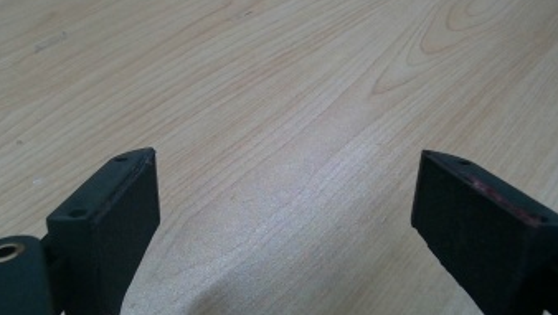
1. depth of the spot at [278, 236]
Reply in plain English.
The spot at [278, 236] sits about 13.2 centimeters away.
2. depth of the spot at [501, 202]
Reply in plain English.
The spot at [501, 202] sits about 7.3 centimeters away.
3. depth of the spot at [499, 0]
Reply in plain English.
The spot at [499, 0] sits about 23.4 centimeters away.
